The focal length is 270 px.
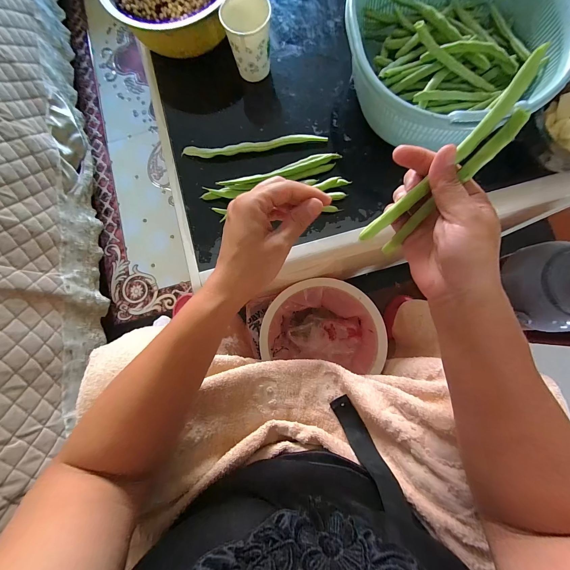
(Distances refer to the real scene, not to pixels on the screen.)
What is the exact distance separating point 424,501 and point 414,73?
53.5cm

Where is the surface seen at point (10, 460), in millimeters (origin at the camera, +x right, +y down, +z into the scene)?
(-455, 291, 445)

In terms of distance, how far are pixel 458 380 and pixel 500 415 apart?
0.035 meters

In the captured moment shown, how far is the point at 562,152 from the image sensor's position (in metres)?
0.370

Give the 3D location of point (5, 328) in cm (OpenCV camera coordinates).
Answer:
(-51.7, 8.0, 49.8)

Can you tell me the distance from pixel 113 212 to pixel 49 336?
1.479 feet

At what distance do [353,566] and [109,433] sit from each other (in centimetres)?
21.7

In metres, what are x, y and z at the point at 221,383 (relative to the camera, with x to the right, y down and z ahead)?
(-0.083, 0.129, 0.350)

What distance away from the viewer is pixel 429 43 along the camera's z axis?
1.154ft

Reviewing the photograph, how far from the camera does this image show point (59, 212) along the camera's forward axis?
659 mm

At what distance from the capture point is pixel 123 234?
0.838 metres

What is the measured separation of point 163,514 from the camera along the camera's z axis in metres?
0.289

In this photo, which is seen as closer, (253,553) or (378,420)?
(253,553)

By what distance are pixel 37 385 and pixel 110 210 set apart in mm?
551

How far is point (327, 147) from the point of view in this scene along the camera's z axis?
0.435m

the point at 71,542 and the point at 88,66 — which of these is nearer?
the point at 71,542

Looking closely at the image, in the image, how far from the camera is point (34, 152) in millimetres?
621

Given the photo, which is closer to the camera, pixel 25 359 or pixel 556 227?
pixel 25 359

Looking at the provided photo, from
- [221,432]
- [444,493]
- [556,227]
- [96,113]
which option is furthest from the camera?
[96,113]

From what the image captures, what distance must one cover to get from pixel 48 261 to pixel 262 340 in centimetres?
52.2

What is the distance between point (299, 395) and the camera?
1.387 ft

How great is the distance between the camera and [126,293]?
2.632 ft

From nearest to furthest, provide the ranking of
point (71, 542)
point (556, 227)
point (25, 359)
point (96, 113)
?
1. point (71, 542)
2. point (25, 359)
3. point (556, 227)
4. point (96, 113)
